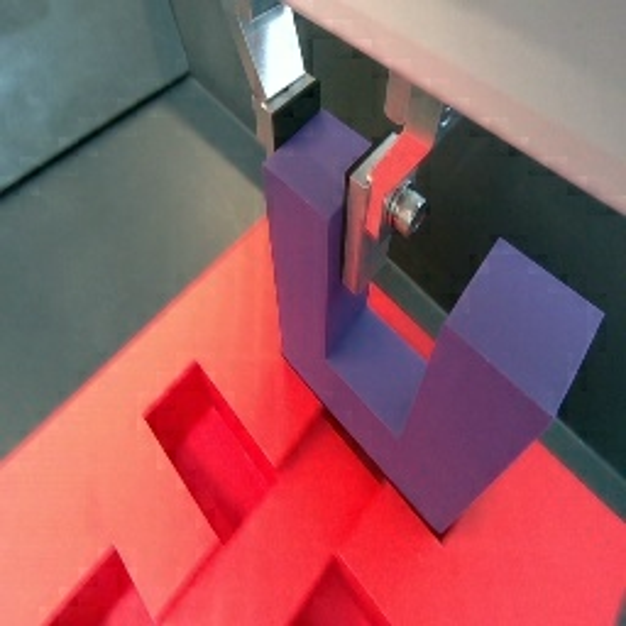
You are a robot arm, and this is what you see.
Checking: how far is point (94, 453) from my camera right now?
18.4 cm
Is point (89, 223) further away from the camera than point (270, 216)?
yes
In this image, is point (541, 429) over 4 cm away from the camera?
yes
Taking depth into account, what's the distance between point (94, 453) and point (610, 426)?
29.1 cm
